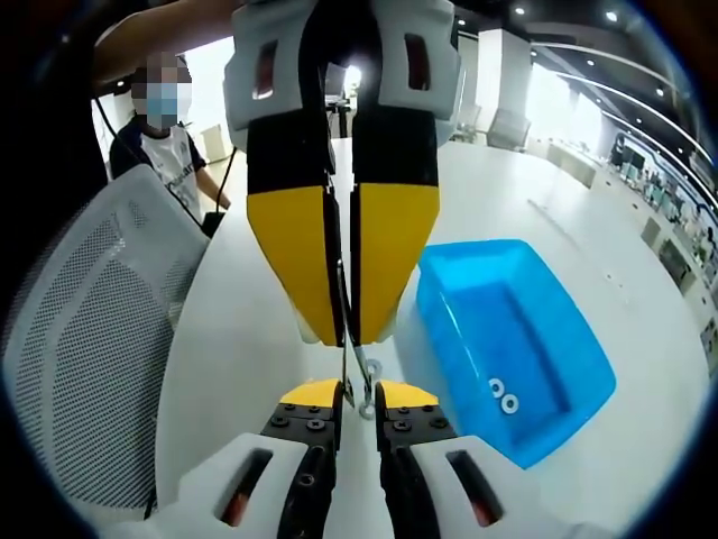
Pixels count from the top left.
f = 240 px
Prompt: The spot at pixel [469, 120] is how far from the camera? Round it. Don't use digits.
Response: Two hundred fifty-five centimetres

Prompt: The spot at pixel [490, 288] is how far from the camera? Round it. Don't use digits.
Response: Twenty-one centimetres

Prompt: The spot at pixel [235, 254] is how far from the camera? Round it. Don't use digits.
Response: Twenty-six centimetres

Prompt: The spot at pixel [306, 312] is how far from the camera? Round it. Don't use digits.
Response: Seven centimetres

Prompt: The spot at pixel [392, 365] is how far from the camera? Round it. Don't use digits.
Response: Sixteen centimetres

Prompt: The spot at pixel [390, 370] is how far from the camera? Round it. Don't use digits.
Response: Sixteen centimetres

Prompt: Is distance camera to the spot at pixel [318, 316] smaller than 10 centimetres? (yes/no)
Response: Yes

